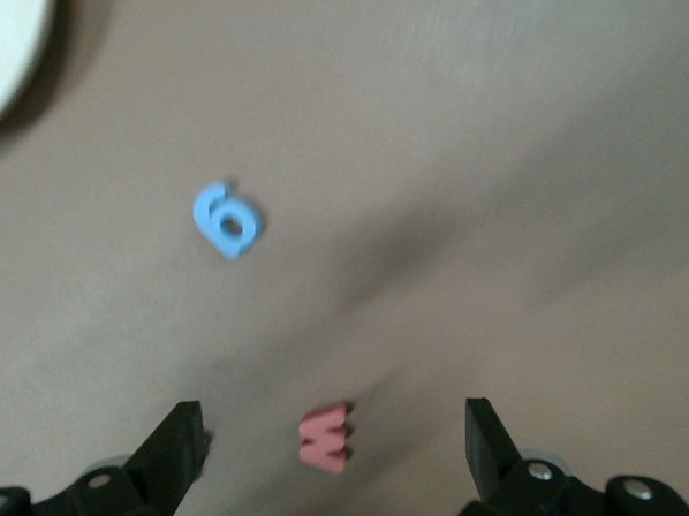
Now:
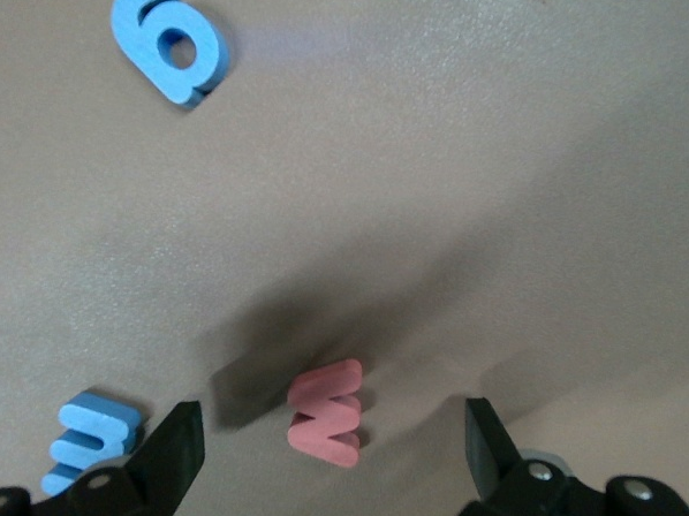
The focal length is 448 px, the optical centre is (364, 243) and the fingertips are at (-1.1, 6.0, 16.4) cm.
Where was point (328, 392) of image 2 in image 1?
[325, 425]
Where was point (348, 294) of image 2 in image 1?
[336, 353]
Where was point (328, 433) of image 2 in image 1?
[325, 452]
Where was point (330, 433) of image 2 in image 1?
[325, 452]
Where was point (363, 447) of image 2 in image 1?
[348, 459]
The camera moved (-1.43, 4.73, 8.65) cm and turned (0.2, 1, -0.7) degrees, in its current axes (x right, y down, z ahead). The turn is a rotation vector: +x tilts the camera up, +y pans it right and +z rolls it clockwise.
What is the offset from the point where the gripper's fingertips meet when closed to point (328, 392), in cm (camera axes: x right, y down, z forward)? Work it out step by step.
In image 1: (325, 425)
Lens distortion: small
Corrected for the turn = (325, 425) rotated by (-0.2, -1, 0.7) degrees = (315, 427)
Shift in y = 427 - 392 = 35 px
Pixels from centre = 427 - 243 = 184 px
Depth = (focal length · move down - pixels from centre · move ahead) / shift = (448 · 4.73 - 184 · 8.65) / 35 = (2119.04 - 1591.6) / 35 = 527.44 / 35 = 15.1 cm
Right of the camera = (x - centre x) · depth / focal length = (328 - 364) · 15.1 / 448 = -1.2 cm
Down from the camera = (y - centre y) · depth / focal length = (392 - 243) · 15.1 / 448 = 5.0 cm
From the fingertips = (right, down, depth) - fingertips = (-1.2, 5.0, 15.1) - (-1.1, 6.0, 16.4) = (-0.1, -1.0, -1.3) cm
Would the fingertips close on that exact spot? maybe
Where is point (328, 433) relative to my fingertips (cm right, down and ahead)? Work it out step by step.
In image 1: (325, 452)
Lens distortion: small
Corrected for the turn = (325, 452) rotated by (-0.2, -1, 0.7) degrees = (314, 454)
Shift in y = 454 - 433 = 21 px
Pixels from centre = 454 - 243 = 211 px
Depth = (focal length · move down - pixels from centre · move ahead) / shift = (448 · 4.73 - 211 · 8.65) / 21 = (2119.04 - 1825.15) / 21 = 293.89 / 21 = 14.0 cm
Right of the camera = (x - centre x) · depth / focal length = (328 - 364) · 14.0 / 448 = -1.1 cm
Down from the camera = (y - centre y) · depth / focal length = (433 - 243) · 14.0 / 448 = 5.9 cm
From the fingertips = (right, down, depth) - fingertips = (-1.1, 5.9, 14.0) - (-1.1, 6.0, 16.4) = (0.0, -0.1, -2.4) cm
Would the fingertips close on that exact spot? maybe
